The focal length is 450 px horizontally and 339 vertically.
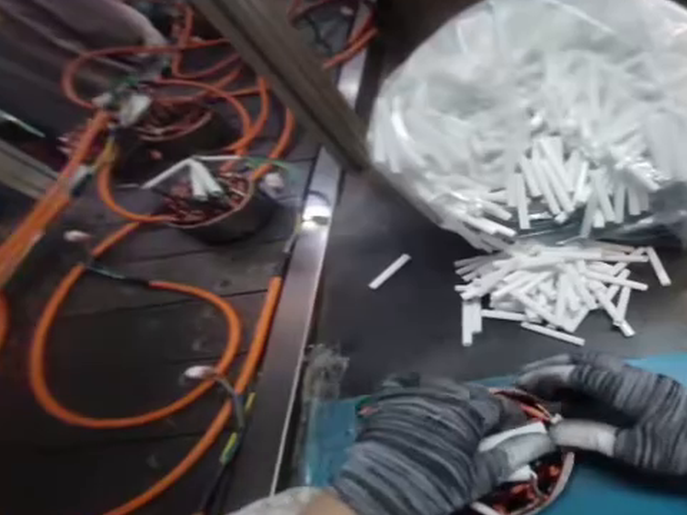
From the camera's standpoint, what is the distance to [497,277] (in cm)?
40.0

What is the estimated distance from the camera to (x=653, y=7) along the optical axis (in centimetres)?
30.8

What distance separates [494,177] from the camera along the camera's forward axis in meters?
0.38

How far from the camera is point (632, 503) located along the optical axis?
0.25 m

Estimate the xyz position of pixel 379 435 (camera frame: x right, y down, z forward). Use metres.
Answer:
(0.017, 0.131, 0.252)

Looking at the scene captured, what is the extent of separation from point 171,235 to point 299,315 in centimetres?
31.0

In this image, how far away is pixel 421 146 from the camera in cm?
36.7

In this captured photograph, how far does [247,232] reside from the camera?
701mm

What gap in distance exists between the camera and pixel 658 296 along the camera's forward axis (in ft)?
1.15

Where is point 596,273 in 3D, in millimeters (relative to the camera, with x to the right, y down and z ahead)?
(229, 16, 377)

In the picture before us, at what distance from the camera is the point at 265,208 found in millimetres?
716

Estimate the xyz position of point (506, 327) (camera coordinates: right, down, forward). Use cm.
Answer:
(14.8, 8.7, 40.9)

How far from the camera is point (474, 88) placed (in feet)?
1.21
